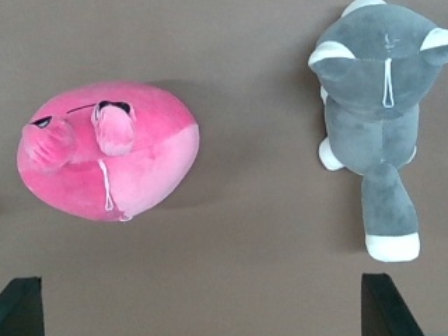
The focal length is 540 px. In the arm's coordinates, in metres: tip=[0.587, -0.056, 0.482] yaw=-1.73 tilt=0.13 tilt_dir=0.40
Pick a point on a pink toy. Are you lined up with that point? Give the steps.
Pink toy: at (105, 149)
Going straight down, the gripper lands at: (254, 135)
Offset right in the image ≈ -0.124 m
Offset up in the image ≈ 0.005 m (as if seen from straight overhead; perspective puts the point's pixel below the landing spot)
Image right, in the arm's axes = (cos(yaw), sin(yaw)) = (cos(-1.73), sin(-1.73)) = (-0.159, -0.987)
Image up, in the arm's axes = (-sin(yaw), cos(yaw)) = (0.987, -0.159)
Move = offset right × image right + offset up × image up = -0.124 × (-0.159, -0.987) + 0.005 × (0.987, -0.159) = (0.025, 0.122) m
Target = tip + move = (0.587, -0.056) + (0.025, 0.122) = (0.612, 0.066) m
Length of the move = √(0.025² + 0.122²) = 0.125 m
Lined up (within 0.02 m)? 0.125 ≥ 0.02, so no
